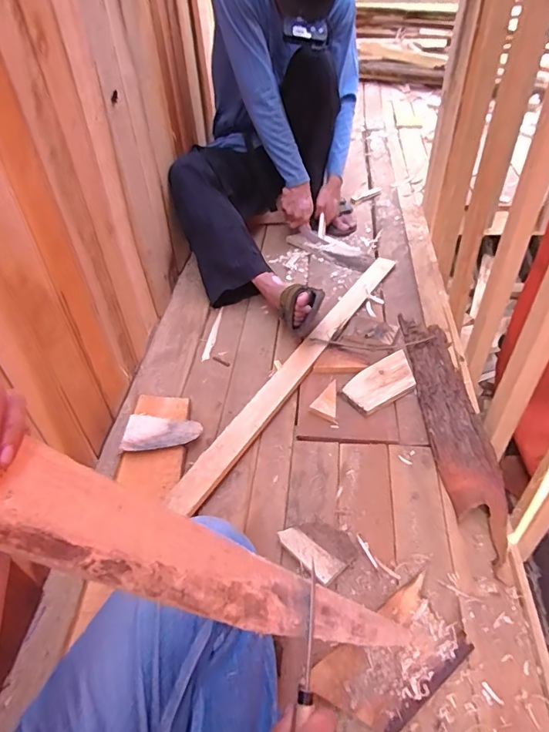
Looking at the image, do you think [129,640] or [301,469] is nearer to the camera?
[129,640]

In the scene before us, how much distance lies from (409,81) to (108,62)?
2113 mm

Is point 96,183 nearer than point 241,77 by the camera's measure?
Yes

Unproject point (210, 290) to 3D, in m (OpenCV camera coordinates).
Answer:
(-0.164, -0.192, 1.214)

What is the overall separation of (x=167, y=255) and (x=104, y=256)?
348mm

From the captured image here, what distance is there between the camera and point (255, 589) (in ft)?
1.337

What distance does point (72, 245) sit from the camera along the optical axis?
0.788 m

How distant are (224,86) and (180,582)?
142.0cm

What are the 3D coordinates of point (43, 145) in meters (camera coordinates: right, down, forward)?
(-0.340, -0.325, 0.701)

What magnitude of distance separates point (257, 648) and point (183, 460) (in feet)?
1.371

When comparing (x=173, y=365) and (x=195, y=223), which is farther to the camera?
(x=195, y=223)

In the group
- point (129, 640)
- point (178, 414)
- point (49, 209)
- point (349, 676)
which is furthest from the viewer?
point (178, 414)

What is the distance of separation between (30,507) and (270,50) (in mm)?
1323

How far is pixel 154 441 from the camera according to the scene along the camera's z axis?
2.893 ft

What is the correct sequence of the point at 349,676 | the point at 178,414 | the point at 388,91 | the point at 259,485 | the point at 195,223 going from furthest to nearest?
the point at 388,91, the point at 195,223, the point at 178,414, the point at 259,485, the point at 349,676

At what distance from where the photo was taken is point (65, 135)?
29.85 inches

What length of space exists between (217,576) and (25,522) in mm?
165

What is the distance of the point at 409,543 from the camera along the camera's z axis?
75.0cm

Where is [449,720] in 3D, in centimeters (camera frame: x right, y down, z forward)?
(21.7, 44.1, 59.2)

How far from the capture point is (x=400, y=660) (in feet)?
2.063

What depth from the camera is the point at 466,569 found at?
71.8 centimetres

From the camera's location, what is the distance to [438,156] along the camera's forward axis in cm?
139.5

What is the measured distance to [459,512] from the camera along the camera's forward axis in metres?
0.777
